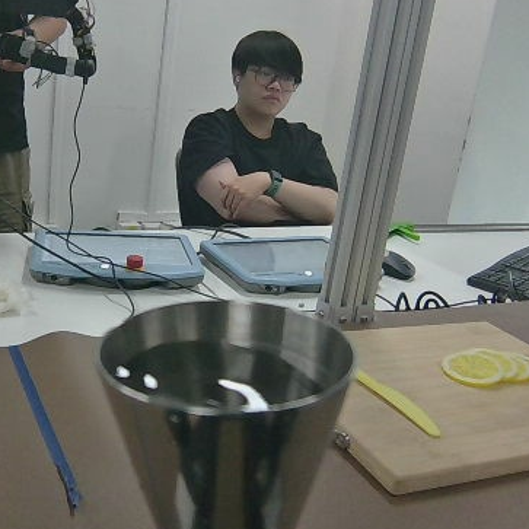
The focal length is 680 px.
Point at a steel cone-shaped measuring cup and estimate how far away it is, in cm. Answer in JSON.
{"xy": [251, 432], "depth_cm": 19.4}
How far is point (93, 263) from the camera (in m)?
1.15
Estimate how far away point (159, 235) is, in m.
1.33
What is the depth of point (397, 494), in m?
0.51
